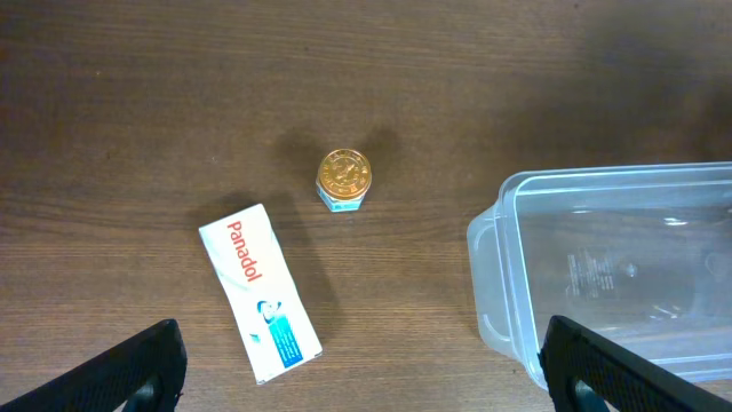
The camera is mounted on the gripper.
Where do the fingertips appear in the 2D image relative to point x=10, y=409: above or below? The fingertips appear above point x=10, y=409 in the 2D image.
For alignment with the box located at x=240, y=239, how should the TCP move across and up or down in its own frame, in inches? Aligning the claw with the box located at x=240, y=239 in the gripper's own frame takes 3.7 in to the left and 2.8 in down.
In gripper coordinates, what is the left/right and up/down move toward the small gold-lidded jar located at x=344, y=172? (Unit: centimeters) Move the gripper 1.7 cm to the left and 2.6 cm down.
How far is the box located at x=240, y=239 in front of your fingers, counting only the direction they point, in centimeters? 16.7 cm along the approach axis.
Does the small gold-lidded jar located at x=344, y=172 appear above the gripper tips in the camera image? Yes.
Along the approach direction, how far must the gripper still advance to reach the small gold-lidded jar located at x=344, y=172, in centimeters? Approx. 18.8 cm.
